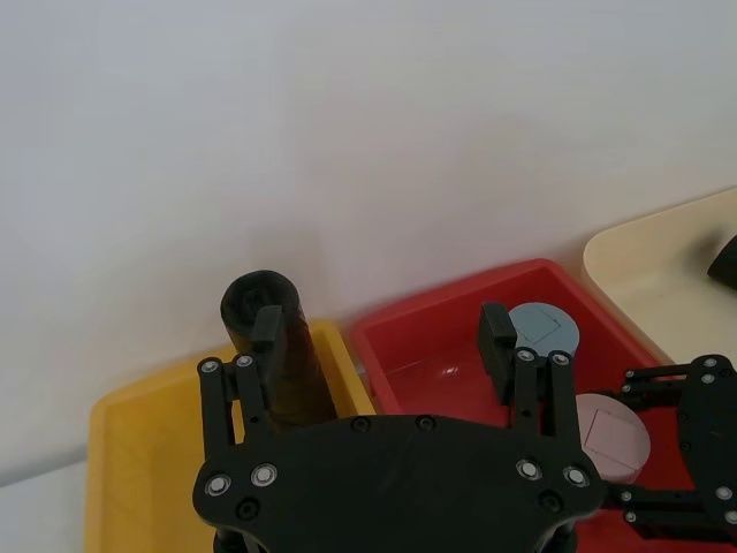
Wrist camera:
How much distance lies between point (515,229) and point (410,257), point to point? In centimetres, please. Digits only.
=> 9.0
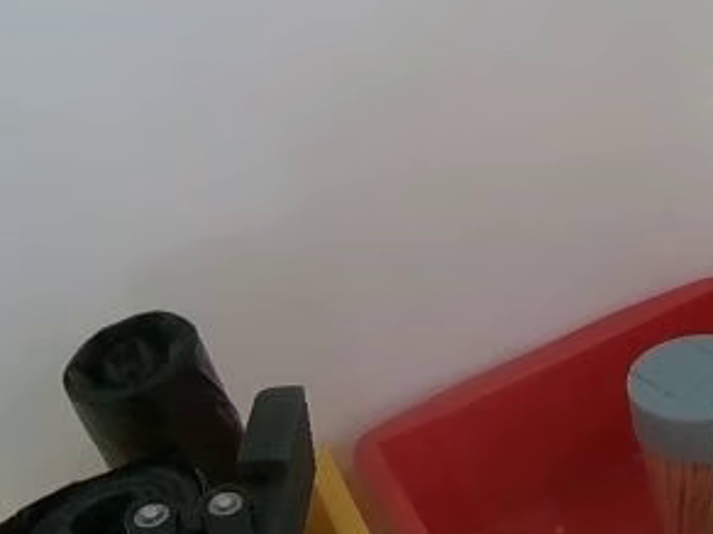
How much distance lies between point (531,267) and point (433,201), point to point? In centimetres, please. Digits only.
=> 5.4
